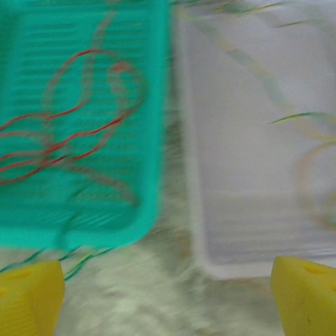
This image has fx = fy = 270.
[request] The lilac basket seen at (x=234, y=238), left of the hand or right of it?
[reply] right
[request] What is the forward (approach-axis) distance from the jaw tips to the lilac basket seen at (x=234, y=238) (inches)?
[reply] 6.3
